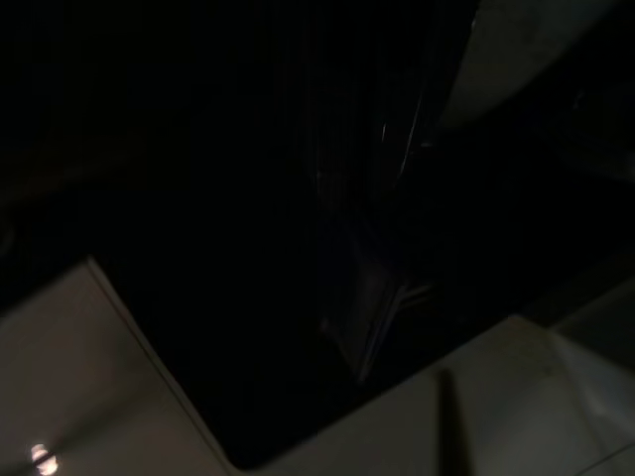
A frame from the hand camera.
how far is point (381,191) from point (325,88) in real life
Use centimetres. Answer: 2.5
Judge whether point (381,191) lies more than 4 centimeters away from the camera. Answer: yes
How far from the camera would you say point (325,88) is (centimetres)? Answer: 6.5
